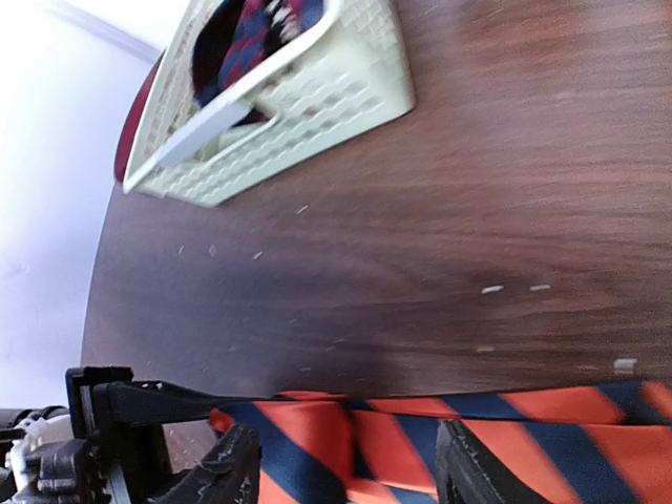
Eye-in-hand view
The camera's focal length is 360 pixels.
Q1. Report the depth value at the spot at pixel x=189, y=439. Answer in centimeters. Round it. Say it as you would aloud.
A1. Twenty-five centimetres

Q2. Could you tell me how far apart the spot at pixel x=189, y=439 and the spot at pixel x=324, y=221 really are? Answer in centimeters. Round it. Say it as you would aloud.
A2. Twenty-one centimetres

Q3. Any idea how far the spot at pixel x=360, y=39 is from the spot at pixel x=372, y=340? Answer in centimeters. Round it. Say it as you would aloud.
A3. Fifteen centimetres

Q4. Work out how far the spot at pixel x=324, y=221 is from the camera's viewpoint. Answer in centimeters. Round it. Say it as you would aloud.
A4. Twenty-one centimetres

